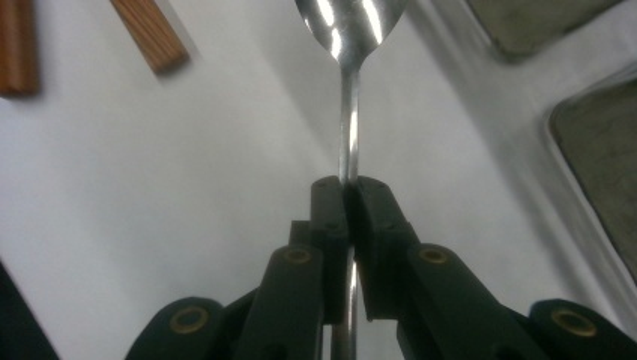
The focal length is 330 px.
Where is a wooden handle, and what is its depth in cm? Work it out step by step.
Pixel: (150, 32)
Endpoints: (133, 39), (166, 20)
Size in the image = √((166 - 133)² + (39 - 20)²) = 38 px
Physical size ≈ 1.6 cm
Distance = focal length × physical size / size in the image = 330 × 1.6 / 38 = 13.9 cm
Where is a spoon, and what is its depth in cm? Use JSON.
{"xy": [350, 24], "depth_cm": 7.8}
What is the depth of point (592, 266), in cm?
13.9
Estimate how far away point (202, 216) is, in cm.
14.6
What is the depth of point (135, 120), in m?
0.146
